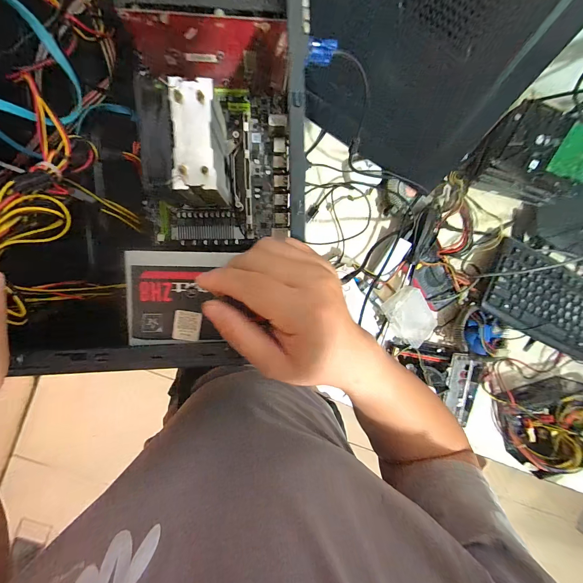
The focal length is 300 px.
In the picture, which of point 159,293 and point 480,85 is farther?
point 480,85

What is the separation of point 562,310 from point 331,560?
0.620 m

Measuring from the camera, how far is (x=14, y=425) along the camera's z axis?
129.8cm

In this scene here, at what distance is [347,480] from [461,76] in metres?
0.492

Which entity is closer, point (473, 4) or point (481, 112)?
point (473, 4)

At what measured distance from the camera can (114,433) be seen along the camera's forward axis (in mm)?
1397

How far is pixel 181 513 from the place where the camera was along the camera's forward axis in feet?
0.746

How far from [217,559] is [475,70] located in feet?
1.855

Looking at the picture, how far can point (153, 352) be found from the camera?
0.790ft

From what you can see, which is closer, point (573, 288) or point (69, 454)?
point (573, 288)

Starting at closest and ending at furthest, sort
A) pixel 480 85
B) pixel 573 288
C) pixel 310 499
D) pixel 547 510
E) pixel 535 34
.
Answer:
pixel 310 499, pixel 535 34, pixel 480 85, pixel 573 288, pixel 547 510

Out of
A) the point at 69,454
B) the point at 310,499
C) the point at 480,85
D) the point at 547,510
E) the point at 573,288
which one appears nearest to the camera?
the point at 310,499

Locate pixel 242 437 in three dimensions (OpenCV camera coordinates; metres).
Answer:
(-0.050, 0.148, 0.302)

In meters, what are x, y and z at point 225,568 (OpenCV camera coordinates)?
(-0.043, 0.179, 0.192)

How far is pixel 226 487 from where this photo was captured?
247mm

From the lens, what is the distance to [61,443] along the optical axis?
4.396ft

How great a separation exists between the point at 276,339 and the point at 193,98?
0.204 meters

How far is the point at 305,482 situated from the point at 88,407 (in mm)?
1562

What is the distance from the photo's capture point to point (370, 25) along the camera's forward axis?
0.404 meters

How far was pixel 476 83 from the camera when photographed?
1.259 feet

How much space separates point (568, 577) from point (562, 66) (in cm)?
183.3

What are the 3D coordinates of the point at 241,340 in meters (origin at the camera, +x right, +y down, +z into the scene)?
(-0.032, 0.031, 0.190)

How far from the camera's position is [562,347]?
0.576m
